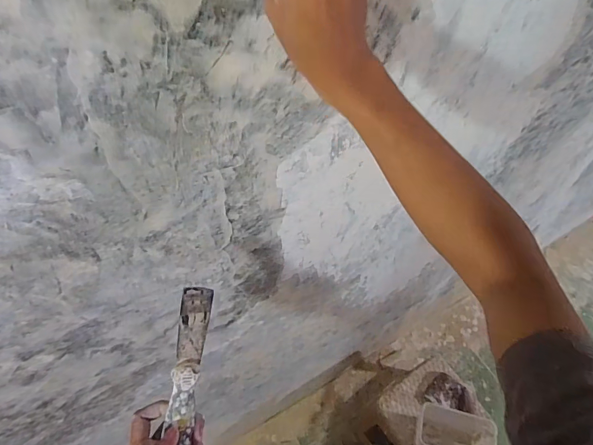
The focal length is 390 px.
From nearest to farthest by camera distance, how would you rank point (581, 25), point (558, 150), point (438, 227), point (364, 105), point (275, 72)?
1. point (364, 105)
2. point (438, 227)
3. point (275, 72)
4. point (581, 25)
5. point (558, 150)

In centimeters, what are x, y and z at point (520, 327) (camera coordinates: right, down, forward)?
(18.4, 8.5, 31.6)

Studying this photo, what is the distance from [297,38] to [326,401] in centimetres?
156.5

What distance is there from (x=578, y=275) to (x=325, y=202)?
1834mm

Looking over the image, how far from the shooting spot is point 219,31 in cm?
34.3

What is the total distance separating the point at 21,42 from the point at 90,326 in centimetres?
41.3

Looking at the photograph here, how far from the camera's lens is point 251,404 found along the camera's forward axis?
1.25m

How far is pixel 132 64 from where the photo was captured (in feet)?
1.09

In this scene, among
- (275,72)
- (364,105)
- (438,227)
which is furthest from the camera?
(275,72)

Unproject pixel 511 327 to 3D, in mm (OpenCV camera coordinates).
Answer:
(179, 87, 320)

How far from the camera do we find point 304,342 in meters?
1.11

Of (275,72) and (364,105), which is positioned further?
(275,72)

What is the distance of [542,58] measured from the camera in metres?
0.63

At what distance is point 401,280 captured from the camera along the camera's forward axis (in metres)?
1.14

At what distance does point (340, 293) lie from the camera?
3.223 ft

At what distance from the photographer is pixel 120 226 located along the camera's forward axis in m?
0.46

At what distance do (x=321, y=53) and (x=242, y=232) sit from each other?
342 millimetres

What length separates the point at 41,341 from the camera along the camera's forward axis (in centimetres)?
55.3

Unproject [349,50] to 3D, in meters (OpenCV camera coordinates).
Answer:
(0.040, -0.128, 0.284)

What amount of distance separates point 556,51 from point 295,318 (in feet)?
2.48

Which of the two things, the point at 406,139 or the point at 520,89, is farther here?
the point at 520,89

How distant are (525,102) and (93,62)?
711mm

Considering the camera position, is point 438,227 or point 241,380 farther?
point 241,380
